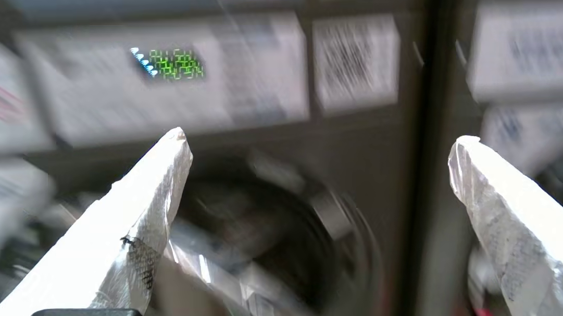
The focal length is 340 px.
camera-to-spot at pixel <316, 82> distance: 390 millimeters.
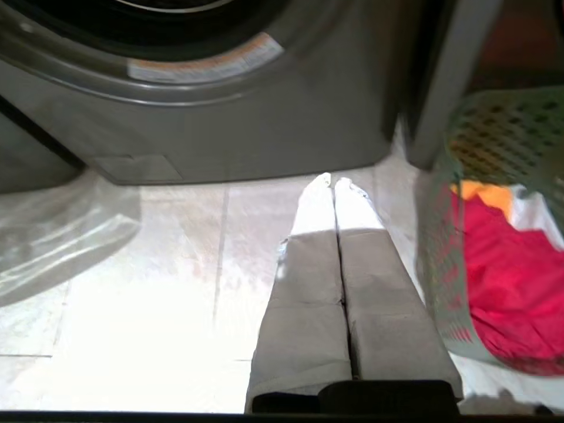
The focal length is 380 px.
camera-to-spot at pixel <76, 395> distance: 742 millimeters.
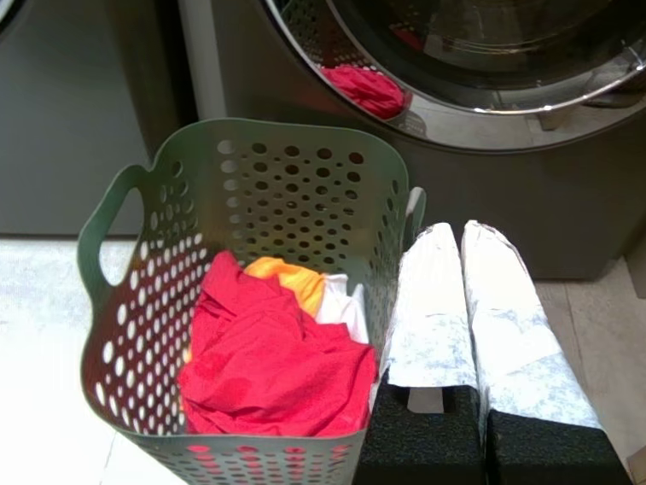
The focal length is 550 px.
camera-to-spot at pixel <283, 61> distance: 628 millimeters.
